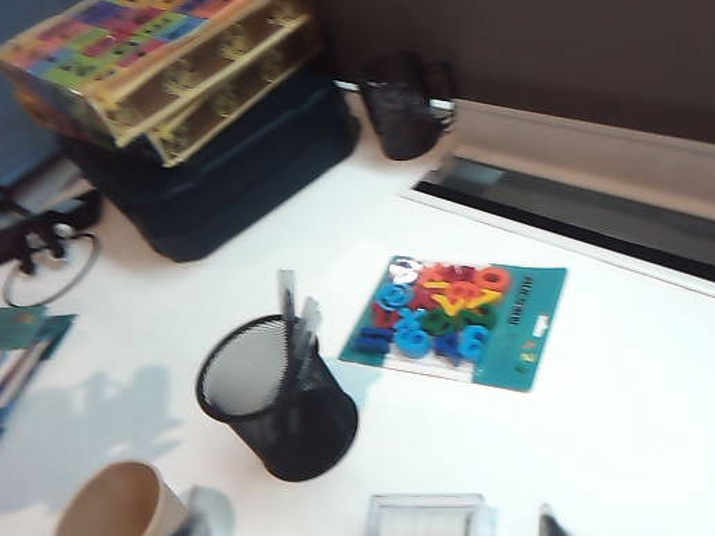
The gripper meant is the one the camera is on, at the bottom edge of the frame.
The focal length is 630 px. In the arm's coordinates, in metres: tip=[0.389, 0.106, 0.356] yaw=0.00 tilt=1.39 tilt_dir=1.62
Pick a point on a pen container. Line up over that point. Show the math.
Pen container: pixel (276, 407)
Where the gripper would land: below the image
Offset right in the image ~ -0.155 m
Offset up in the image ~ 0.200 m
Image right, in the arm's axes = (cos(yaw), sin(yaw)) = (cos(0.00), sin(0.00)) = (1.000, 0.000)
Image up, in the arm's axes = (-sin(yaw), cos(yaw)) = (0.000, 1.000)
Move = offset right * image right + offset up * image up = -0.155 * (1.000, 0.000) + 0.200 * (0.000, 1.000) = (-0.155, 0.200) m
Goal = tip + move = (0.389, 0.106) + (-0.155, 0.200) = (0.234, 0.306) m
Distance to move = sqrt((-0.155)**2 + 0.200**2) = 0.253 m
Already lined up (within 0.02 m)? 0.253 >= 0.02, so no
